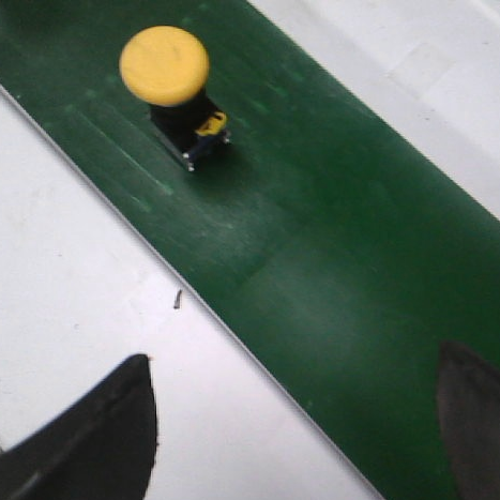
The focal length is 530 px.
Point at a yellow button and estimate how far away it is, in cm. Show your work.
Position in the image: (163, 61)
Endpoints: (119, 65), (208, 65)
Span in pixels = 208 - 119 = 89 px
Physical span ~ 3.8 cm
Depth = focal length * physical span / span in pixels = 530 * 3.8 / 89 = 22.6 cm
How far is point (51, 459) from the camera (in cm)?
7.4
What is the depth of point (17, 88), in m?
0.304
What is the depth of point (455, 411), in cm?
10.3
